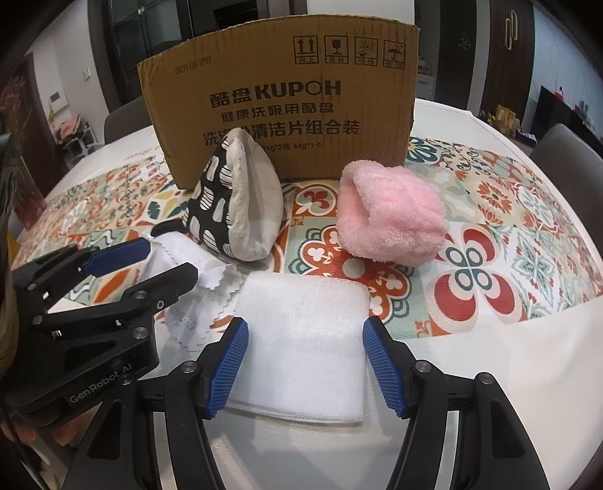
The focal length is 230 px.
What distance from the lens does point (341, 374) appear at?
107mm

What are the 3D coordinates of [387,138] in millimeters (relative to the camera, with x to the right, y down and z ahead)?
(69, -102, 169)

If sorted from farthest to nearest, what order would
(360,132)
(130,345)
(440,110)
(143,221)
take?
(440,110), (143,221), (360,132), (130,345)

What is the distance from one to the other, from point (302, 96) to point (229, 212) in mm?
106

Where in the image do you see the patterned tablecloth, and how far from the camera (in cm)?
(490, 226), 16.7 cm

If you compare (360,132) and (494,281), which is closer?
(494,281)

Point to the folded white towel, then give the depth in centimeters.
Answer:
(302,339), 12.0 centimeters

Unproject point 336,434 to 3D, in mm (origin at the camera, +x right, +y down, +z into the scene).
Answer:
(16, 86, 91)

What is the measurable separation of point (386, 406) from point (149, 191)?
1.076ft

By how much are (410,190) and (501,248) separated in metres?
0.12

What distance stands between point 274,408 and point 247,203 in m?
0.11

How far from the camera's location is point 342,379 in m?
0.10

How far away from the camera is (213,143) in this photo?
0.18 metres

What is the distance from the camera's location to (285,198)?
0.20 metres

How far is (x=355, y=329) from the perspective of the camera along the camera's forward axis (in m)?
0.12

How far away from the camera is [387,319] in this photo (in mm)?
127

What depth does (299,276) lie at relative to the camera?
146 millimetres

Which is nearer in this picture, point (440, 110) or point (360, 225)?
point (360, 225)

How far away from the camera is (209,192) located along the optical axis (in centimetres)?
15.3
